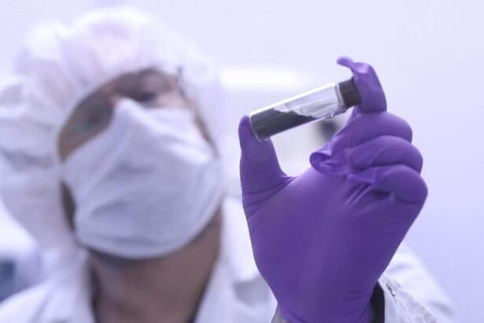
- Let's figure out how wide the white face mask located at x=144, y=183 is. Give it in cm.
= 17.0
- Do you know how wide the dark sample inside vial is (cm)?
= 1.4
- Roughly how long would you say the dark sample inside vial is (cm)?
= 3.6
- please estimate depth for the dark sample inside vial
Give it in cm.
= 54.3
- Longest side of the black cap — how long (cm)?
= 1.5
